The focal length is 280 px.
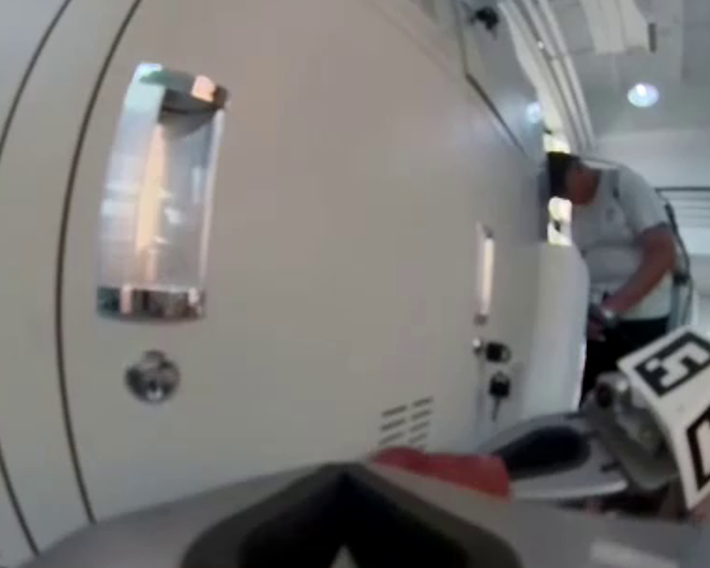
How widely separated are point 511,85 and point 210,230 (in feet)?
1.84

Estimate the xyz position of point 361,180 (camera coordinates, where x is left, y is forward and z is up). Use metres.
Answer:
(-0.004, 0.172, 0.064)

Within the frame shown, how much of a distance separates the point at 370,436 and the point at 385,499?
11.3 cm

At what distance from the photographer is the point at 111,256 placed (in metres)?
0.08

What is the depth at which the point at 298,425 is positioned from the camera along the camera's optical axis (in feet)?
0.45

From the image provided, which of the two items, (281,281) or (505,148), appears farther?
(505,148)

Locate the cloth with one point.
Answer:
(443,469)

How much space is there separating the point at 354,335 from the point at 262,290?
0.06 metres

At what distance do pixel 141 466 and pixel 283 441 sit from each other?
0.07 metres

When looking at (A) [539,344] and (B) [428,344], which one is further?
(A) [539,344]

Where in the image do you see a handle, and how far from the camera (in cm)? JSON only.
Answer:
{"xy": [161, 195], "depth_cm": 9.7}

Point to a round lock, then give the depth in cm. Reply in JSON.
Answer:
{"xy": [150, 380], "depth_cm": 9.1}

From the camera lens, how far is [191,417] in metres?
0.10

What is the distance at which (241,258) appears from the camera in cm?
12.0

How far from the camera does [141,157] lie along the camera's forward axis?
0.09 meters

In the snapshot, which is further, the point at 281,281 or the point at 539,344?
the point at 539,344

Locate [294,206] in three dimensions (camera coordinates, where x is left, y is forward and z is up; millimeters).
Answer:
(30, 139, 39)

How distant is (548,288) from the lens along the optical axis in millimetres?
496

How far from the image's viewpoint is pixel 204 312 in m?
0.11

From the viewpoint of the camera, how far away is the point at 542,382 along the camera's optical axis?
0.48m
